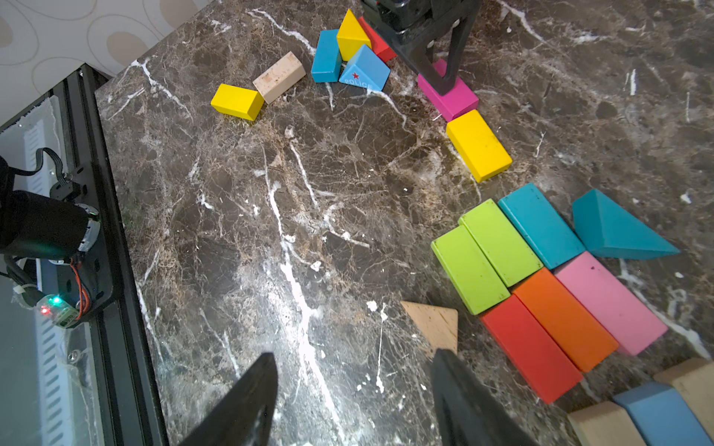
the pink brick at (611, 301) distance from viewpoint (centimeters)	17.0
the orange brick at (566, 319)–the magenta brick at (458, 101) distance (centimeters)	18.8
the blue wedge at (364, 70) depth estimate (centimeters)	26.6
